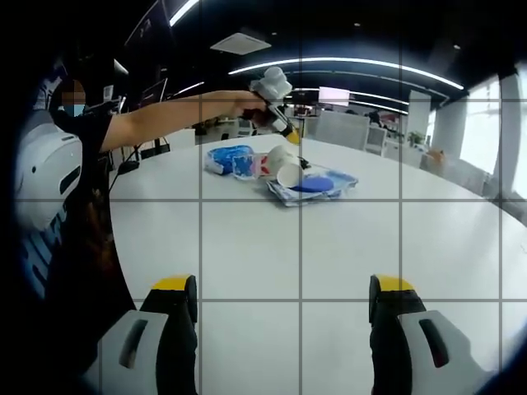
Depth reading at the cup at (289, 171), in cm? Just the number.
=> 33.1
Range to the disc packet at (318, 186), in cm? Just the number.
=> 35.1
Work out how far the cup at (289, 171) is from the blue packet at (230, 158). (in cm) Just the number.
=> 20.1
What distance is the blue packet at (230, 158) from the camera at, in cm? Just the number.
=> 45.2
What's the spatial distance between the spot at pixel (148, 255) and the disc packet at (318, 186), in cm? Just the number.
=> 32.6
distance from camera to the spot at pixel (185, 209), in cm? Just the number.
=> 28.5
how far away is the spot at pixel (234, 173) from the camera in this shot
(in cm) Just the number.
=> 42.6
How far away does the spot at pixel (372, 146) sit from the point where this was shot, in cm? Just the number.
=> 223.2
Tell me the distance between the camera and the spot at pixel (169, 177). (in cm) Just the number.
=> 42.7
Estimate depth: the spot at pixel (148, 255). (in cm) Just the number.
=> 18.0
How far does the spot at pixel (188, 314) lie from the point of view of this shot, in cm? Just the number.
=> 6.5
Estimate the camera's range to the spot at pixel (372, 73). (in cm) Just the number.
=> 337.3
